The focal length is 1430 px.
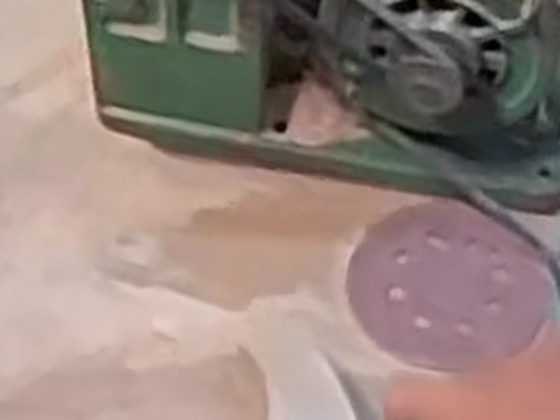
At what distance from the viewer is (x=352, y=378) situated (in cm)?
82.3

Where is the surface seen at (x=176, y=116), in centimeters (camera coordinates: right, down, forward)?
(-6.5, -6.0, 91.7)

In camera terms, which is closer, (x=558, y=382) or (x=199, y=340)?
(x=558, y=382)

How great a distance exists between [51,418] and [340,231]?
0.675ft

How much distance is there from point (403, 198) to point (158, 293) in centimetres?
16.4

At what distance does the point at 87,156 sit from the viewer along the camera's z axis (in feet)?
2.98

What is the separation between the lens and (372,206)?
0.90m

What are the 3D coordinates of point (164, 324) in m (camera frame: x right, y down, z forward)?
(-0.067, 0.066, 0.850)

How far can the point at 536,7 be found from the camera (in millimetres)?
788

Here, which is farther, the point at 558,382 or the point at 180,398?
the point at 180,398

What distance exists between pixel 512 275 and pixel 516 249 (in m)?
0.02

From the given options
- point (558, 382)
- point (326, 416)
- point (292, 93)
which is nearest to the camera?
point (558, 382)

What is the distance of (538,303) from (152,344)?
0.23 m

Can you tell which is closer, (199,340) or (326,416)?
(326,416)

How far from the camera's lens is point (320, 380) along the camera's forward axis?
31.38 inches

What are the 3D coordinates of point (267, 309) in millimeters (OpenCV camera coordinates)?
(-7, 59, 859)

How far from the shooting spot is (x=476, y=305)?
0.85 meters

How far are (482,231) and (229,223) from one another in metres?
0.16

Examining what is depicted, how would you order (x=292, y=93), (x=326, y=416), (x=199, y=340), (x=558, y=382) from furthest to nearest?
(x=292, y=93), (x=199, y=340), (x=326, y=416), (x=558, y=382)

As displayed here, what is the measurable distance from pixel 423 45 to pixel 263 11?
9.4cm

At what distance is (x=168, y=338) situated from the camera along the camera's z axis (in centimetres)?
84.2

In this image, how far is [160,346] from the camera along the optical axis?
838 mm

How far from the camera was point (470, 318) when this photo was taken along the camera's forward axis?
0.85 metres
